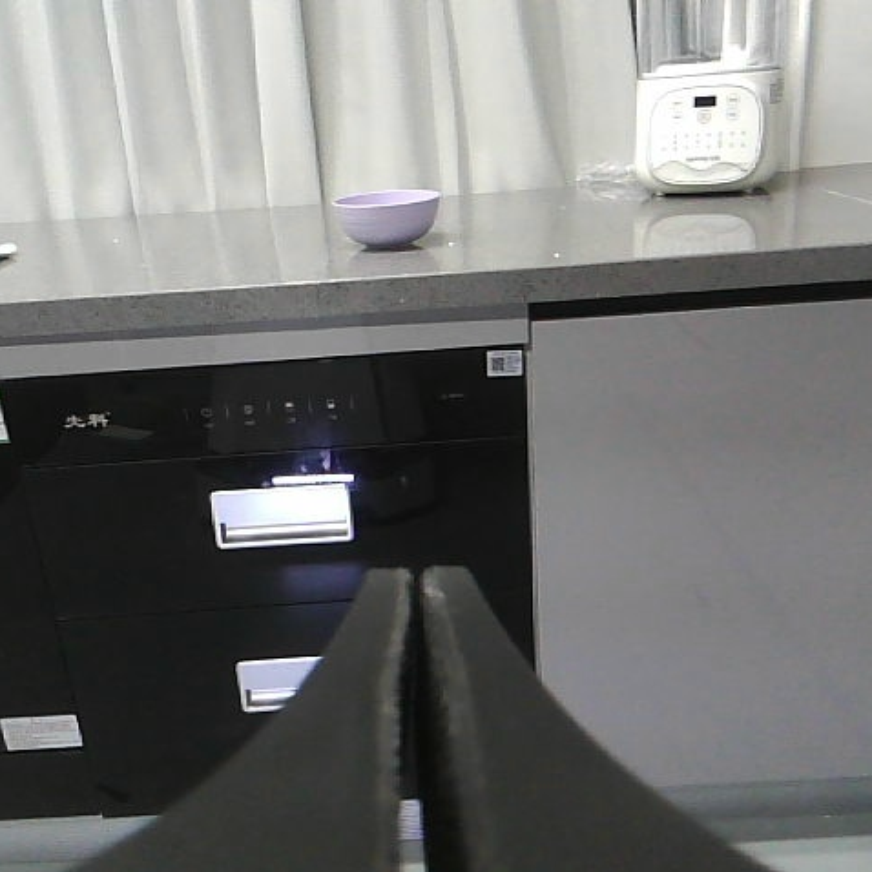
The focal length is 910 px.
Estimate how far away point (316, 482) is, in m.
1.069
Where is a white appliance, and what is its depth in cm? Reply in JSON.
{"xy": [708, 135], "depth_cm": 126.7}
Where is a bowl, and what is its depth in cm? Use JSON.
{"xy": [380, 219], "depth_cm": 106.6}
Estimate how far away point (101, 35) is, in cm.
149.2
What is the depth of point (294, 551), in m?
1.102
